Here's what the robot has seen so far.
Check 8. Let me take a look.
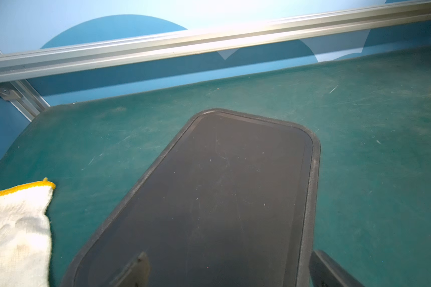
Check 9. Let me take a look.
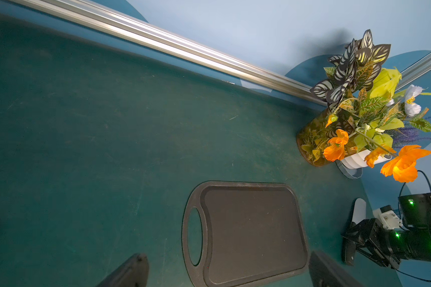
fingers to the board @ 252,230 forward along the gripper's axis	20.1 centimeters.
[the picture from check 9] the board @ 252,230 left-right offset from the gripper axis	4.9 centimeters to the right.
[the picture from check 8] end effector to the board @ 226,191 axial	8.8 centimeters.
